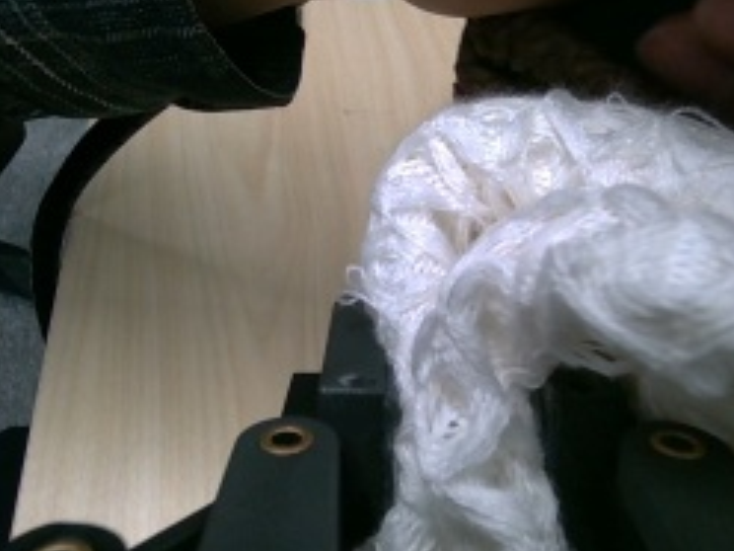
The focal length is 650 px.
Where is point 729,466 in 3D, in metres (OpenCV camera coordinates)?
(0.037, 0.019, 0.064)

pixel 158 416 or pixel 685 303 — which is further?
pixel 158 416

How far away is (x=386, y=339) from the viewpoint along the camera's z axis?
0.271ft

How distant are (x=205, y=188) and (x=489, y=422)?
0.657 feet

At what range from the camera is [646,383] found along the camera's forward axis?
0.233 ft

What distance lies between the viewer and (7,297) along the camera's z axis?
95.2 cm

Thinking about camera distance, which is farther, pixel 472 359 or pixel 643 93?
pixel 643 93

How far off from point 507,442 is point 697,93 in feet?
0.199

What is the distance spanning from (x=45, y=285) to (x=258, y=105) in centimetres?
12.5

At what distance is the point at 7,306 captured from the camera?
3.094 feet

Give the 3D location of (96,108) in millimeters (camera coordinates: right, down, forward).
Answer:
(-60, -37, 144)

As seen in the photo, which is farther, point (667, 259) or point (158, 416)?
point (158, 416)

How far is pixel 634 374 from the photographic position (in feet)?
0.234

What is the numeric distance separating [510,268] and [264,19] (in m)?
0.102

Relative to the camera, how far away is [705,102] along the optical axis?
96mm

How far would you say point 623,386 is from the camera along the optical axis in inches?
2.89

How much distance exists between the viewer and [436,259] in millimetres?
83

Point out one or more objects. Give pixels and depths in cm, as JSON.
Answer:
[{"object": "white fluffy cloth", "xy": [702, 321], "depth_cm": 6.2}]
